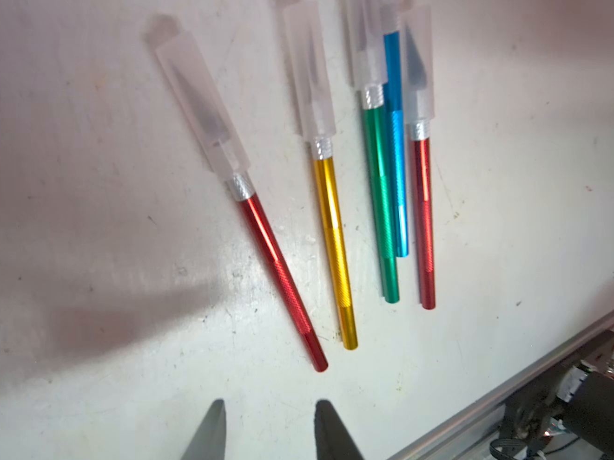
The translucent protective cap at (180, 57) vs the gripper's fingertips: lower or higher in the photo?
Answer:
Higher
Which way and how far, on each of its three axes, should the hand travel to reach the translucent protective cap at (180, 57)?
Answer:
Left by 0.027 metres, then up by 0.093 metres, then forward by 0.047 metres
